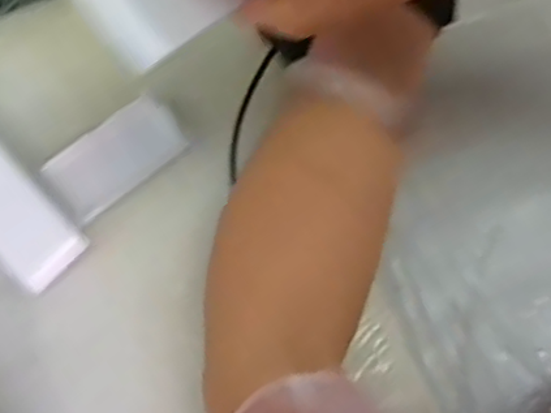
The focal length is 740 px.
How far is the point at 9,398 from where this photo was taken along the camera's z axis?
36.6 centimetres

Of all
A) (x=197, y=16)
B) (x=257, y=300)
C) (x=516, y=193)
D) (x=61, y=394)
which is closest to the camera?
(x=197, y=16)

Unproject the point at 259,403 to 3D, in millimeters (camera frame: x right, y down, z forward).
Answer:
(-6, 76, 289)

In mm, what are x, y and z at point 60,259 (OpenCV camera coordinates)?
(-109, 27, 376)

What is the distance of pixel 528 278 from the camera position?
1.291 ft

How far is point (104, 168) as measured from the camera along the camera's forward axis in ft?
1.286

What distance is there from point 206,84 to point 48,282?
131mm

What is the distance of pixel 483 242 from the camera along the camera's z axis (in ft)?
1.300

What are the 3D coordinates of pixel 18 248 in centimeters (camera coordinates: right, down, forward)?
(-13.0, 2.1, 37.5)

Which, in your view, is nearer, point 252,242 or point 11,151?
point 252,242

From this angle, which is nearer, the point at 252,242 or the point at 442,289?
the point at 252,242

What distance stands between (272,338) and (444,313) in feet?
0.362

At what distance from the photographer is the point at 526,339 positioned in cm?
38.0

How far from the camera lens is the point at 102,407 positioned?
1.206 ft

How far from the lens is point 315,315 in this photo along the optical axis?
0.325 meters

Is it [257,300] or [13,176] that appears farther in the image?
[13,176]

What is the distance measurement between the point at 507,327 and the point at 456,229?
0.183 feet

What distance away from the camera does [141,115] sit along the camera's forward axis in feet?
1.303

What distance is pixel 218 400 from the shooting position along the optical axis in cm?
31.3

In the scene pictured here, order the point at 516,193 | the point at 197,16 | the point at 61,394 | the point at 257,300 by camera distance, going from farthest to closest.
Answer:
the point at 516,193, the point at 61,394, the point at 257,300, the point at 197,16

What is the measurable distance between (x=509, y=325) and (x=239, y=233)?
0.514 feet

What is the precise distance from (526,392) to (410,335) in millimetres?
62

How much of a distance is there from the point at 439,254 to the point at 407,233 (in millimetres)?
20
